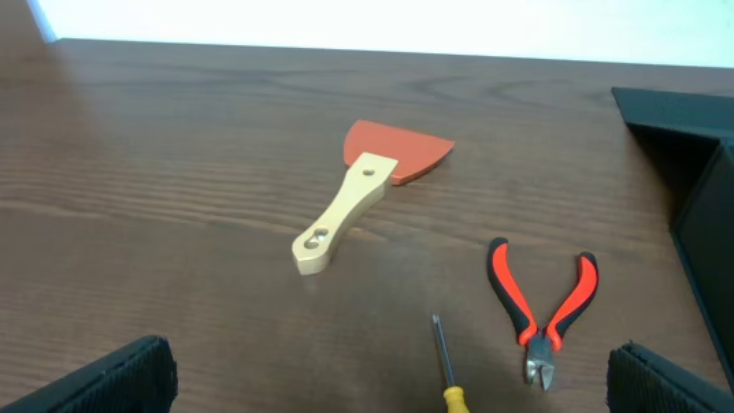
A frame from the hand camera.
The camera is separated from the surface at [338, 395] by 241 mm.
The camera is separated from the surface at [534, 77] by 525 mm.
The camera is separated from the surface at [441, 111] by 469 mm.
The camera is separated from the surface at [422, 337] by 266 mm.
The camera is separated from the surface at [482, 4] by 540 mm.
